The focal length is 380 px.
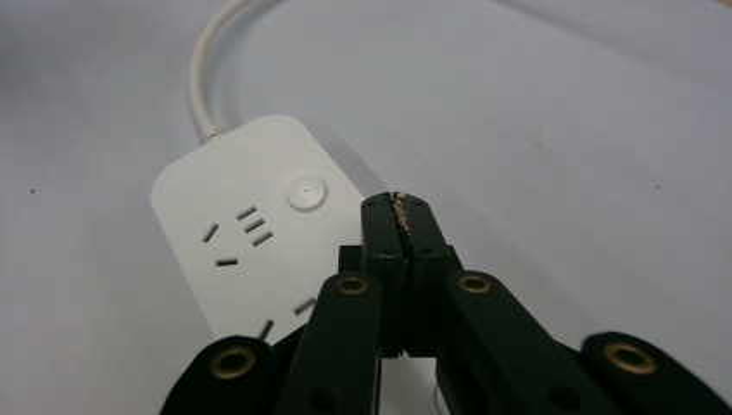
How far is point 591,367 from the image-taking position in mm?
54

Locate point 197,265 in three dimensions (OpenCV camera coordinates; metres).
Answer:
(-0.057, 0.020, 0.127)

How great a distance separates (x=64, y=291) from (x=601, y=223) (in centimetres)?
22.9

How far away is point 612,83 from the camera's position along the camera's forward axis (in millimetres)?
202

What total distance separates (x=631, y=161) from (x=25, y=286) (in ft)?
0.903

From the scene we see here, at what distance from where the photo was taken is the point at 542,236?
158 millimetres

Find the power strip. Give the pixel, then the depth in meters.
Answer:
[249, 234], 0.132 meters

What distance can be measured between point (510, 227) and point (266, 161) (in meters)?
0.105

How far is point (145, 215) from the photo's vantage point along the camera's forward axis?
0.566ft

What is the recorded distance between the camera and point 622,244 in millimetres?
155

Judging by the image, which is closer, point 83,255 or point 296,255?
point 296,255

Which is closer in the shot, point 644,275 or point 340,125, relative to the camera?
point 644,275

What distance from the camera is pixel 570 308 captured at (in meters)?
0.142

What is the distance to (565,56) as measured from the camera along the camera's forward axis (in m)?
0.215

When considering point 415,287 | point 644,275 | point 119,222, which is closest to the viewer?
point 415,287

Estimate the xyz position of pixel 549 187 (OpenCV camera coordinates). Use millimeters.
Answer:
(84, -9, 170)

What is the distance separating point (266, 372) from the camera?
0.177ft

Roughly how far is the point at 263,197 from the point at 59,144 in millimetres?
142
